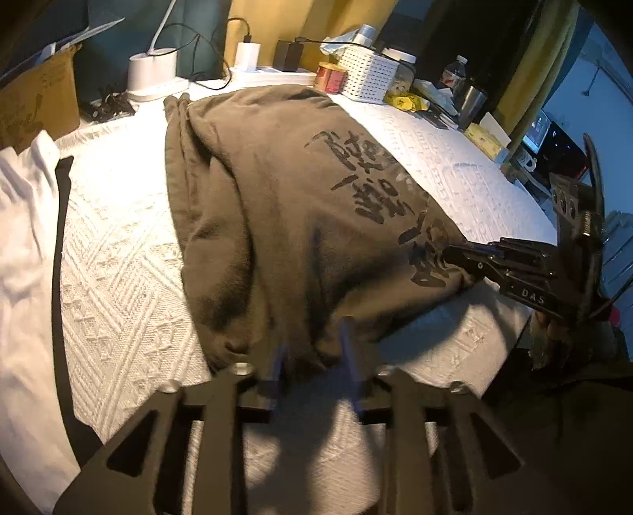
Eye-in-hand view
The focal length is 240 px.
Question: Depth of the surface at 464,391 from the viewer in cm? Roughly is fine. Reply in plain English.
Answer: The z-distance from the camera to the surface at 464,391 is 6 cm.

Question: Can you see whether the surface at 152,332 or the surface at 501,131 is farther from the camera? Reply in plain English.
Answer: Between the surface at 152,332 and the surface at 501,131, the greater distance from the camera belongs to the surface at 501,131.

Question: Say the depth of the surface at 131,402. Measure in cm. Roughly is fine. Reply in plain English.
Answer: The range from the camera to the surface at 131,402 is 8 cm.

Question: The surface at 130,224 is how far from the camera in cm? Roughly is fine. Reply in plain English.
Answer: Measured from the camera, the surface at 130,224 is 14 cm away.

